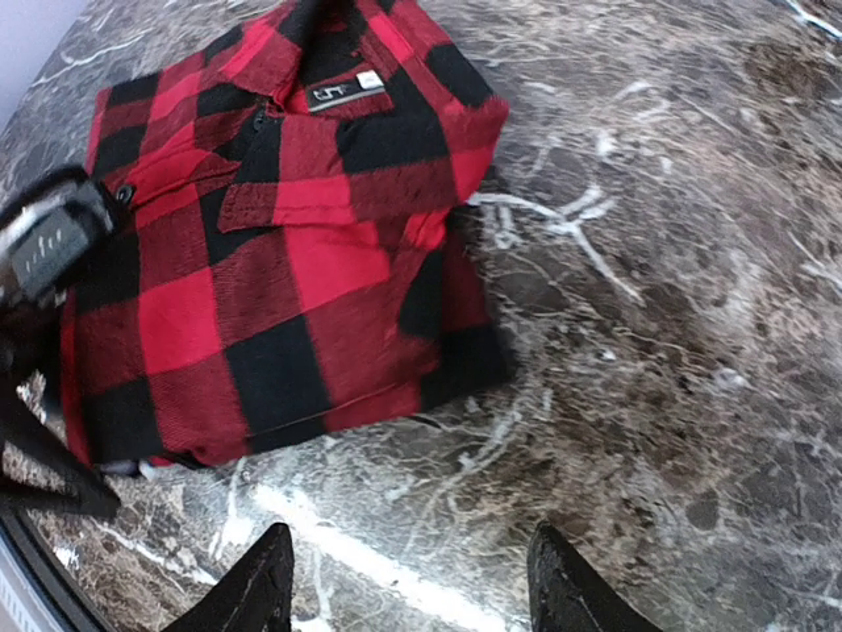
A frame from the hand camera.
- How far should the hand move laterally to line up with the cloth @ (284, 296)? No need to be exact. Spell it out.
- five centimetres left
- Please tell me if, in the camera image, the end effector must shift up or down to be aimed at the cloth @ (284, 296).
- up
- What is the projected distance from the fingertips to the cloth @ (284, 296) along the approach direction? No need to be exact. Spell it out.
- ten centimetres
